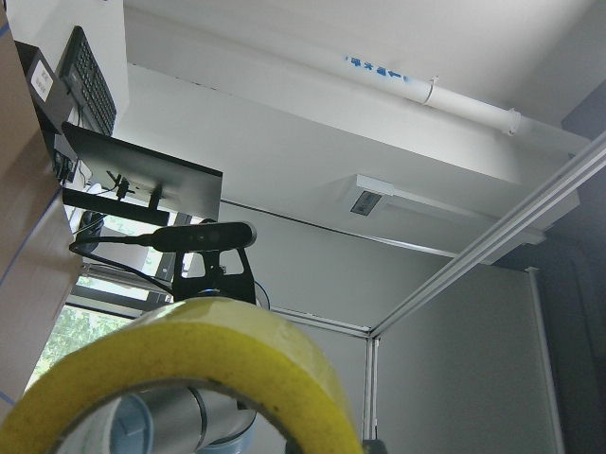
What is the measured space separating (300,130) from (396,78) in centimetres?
63.6

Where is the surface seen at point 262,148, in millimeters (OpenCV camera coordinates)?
(-240, -483, 2620)

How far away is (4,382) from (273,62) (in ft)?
6.73

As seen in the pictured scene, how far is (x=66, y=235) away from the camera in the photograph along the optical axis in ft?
3.61

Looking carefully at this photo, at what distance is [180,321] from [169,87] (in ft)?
7.84

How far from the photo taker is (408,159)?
2556mm

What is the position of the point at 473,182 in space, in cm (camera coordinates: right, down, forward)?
(103.3, -28.3, 265.8)

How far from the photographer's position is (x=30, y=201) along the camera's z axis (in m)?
0.87

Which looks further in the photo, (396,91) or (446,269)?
(396,91)

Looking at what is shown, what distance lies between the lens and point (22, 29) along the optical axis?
2.823 feet

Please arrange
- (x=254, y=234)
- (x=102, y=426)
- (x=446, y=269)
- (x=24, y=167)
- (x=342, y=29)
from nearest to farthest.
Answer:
(x=102, y=426) < (x=254, y=234) < (x=24, y=167) < (x=446, y=269) < (x=342, y=29)

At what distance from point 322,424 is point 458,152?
267.8 centimetres

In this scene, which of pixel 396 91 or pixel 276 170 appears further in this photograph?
pixel 276 170

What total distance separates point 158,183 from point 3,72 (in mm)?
407

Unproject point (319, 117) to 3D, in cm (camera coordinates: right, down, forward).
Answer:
(9.0, -61.0, 241.0)

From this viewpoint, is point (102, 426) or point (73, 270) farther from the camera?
point (73, 270)

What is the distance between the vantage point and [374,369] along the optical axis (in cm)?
134.6

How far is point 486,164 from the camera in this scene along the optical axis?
2.62 m

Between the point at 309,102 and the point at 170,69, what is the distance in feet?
2.45

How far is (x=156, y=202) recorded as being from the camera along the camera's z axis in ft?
3.69

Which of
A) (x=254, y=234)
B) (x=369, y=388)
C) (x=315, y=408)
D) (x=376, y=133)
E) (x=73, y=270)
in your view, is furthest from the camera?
(x=376, y=133)

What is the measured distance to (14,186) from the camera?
2.596ft

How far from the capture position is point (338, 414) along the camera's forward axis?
0.459 ft
